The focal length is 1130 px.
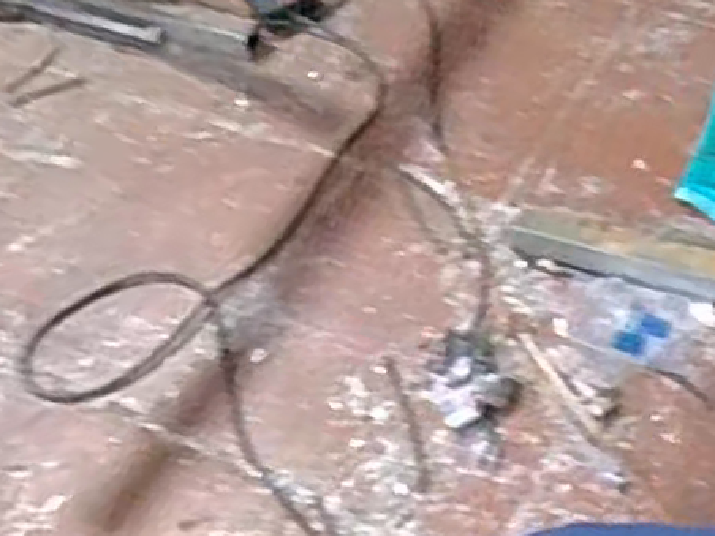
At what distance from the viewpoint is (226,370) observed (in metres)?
1.26

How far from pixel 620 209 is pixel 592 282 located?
113 millimetres

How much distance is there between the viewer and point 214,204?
4.706 ft

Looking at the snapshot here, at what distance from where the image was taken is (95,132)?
1.57 metres

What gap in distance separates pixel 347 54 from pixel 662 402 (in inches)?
27.47

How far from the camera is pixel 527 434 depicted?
1107 mm

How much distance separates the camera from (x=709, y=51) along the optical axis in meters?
1.43

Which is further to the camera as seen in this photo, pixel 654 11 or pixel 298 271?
pixel 654 11

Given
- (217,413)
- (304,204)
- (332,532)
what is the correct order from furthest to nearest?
(304,204), (217,413), (332,532)

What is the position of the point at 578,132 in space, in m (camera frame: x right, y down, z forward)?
(0.272, -0.168, 1.370)

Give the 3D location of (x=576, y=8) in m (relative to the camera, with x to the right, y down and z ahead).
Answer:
(0.303, -0.362, 1.532)

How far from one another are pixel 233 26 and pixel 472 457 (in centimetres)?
78.7

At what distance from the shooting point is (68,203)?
148.4 cm

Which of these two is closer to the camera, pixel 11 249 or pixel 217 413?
pixel 217 413

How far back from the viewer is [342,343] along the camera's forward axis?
4.068 ft

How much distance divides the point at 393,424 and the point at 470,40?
60.7 centimetres

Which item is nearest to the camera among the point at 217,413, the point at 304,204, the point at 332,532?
the point at 332,532

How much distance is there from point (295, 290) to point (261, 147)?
0.798 ft

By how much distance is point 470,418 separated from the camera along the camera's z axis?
3.714 feet

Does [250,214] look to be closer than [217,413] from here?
No

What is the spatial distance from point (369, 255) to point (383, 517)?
0.34m

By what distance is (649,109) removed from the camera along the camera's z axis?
1.37 metres

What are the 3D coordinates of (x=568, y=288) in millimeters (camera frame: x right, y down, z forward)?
(230, 23, 1215)
